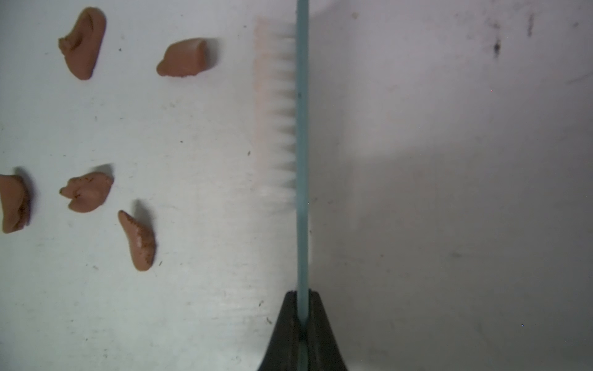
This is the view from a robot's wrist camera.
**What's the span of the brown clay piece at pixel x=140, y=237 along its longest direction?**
about 27 mm

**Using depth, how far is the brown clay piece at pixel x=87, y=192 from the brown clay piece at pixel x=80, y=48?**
about 75 mm

